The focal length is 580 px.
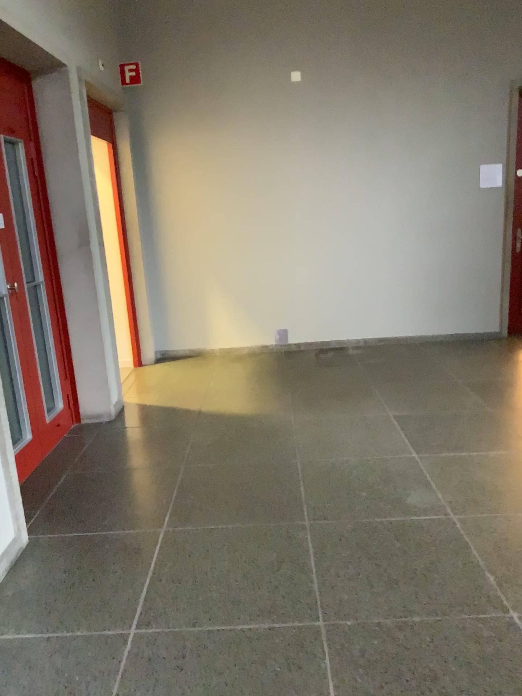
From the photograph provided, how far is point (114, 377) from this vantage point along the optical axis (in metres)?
4.31

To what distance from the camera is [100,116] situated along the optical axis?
4832mm

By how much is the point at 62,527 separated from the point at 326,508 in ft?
4.21

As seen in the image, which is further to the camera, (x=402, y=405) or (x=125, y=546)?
(x=402, y=405)

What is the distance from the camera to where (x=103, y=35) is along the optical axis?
4.68m

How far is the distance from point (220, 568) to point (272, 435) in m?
1.42

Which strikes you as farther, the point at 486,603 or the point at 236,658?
the point at 486,603

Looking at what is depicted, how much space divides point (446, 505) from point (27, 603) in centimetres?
190

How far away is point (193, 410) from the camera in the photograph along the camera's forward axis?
4262 mm

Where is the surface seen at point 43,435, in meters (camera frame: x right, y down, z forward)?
(-1.36, 0.59, 3.61)

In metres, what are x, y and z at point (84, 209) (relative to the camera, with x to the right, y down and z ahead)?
(-1.22, -0.91, 3.98)

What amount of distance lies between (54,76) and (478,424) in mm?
3507

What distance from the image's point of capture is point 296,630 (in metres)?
2.03

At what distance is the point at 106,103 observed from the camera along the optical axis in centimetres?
488

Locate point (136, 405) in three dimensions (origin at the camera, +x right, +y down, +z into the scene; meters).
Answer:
(-0.95, 0.50, 4.43)

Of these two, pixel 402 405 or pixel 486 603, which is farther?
pixel 402 405

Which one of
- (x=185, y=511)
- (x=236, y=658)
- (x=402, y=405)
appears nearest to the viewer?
(x=236, y=658)

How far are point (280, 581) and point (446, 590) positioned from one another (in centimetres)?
64

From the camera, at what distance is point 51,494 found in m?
3.11

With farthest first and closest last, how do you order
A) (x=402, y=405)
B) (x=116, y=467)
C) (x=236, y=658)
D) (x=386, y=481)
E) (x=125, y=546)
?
(x=402, y=405) > (x=116, y=467) > (x=386, y=481) > (x=125, y=546) > (x=236, y=658)

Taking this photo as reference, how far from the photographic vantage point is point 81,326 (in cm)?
409

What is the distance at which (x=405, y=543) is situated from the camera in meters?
2.50

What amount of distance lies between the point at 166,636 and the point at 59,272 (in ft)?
8.67
